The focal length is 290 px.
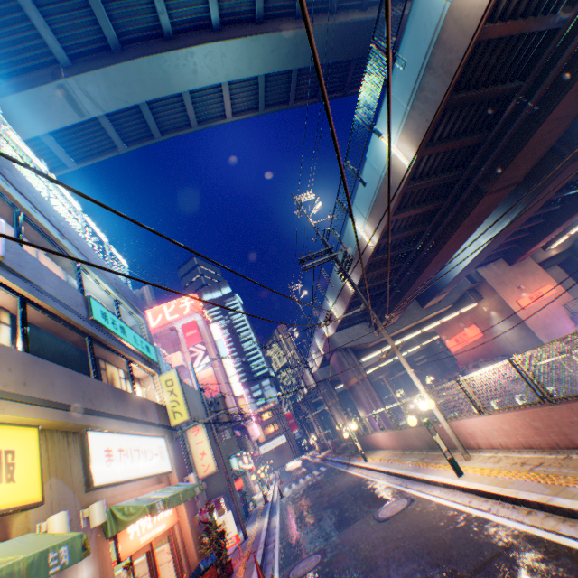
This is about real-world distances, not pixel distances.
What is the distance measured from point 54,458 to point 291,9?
2490 cm

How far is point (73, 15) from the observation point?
1451 centimetres

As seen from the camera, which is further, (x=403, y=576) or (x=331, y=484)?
(x=331, y=484)

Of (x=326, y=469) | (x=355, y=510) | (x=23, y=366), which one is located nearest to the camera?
(x=23, y=366)

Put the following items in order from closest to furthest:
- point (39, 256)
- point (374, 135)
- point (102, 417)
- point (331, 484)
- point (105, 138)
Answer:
1. point (102, 417)
2. point (39, 256)
3. point (374, 135)
4. point (331, 484)
5. point (105, 138)

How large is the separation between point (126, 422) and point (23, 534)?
4.32 meters

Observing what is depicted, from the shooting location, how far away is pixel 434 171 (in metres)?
12.4

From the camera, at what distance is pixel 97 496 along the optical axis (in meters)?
6.82

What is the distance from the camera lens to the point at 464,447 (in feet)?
34.4

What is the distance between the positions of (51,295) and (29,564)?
609cm

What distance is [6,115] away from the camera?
15.2 metres

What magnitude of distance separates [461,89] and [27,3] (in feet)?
63.3

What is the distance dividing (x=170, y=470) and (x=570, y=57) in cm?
1899

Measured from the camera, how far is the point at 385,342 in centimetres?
2770

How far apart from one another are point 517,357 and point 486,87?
341 inches

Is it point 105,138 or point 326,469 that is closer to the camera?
point 105,138

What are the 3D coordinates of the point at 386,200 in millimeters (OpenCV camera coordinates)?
(4401, -3992, 13102)

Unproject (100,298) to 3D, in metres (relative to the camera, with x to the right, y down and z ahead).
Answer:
(-8.10, 0.41, 12.43)

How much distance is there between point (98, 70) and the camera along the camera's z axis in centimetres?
1537

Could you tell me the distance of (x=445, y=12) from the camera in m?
7.88

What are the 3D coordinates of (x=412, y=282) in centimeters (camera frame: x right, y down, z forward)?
(814, -45, 1908)

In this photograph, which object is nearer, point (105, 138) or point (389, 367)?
point (105, 138)

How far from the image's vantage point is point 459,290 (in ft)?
95.3
